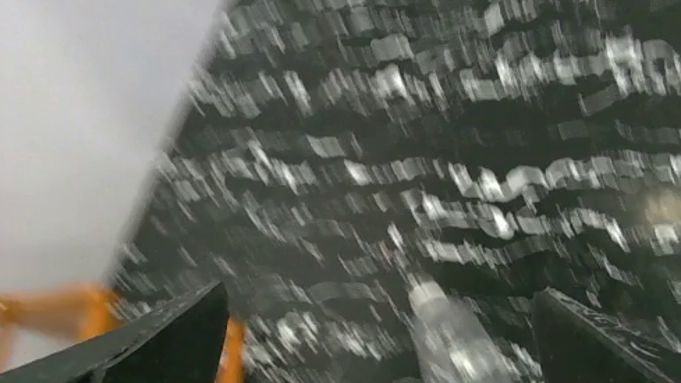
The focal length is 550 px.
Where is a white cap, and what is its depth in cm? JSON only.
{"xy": [425, 291], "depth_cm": 52.3}
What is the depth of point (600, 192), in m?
0.491
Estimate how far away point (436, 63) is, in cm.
64.3
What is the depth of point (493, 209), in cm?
53.0
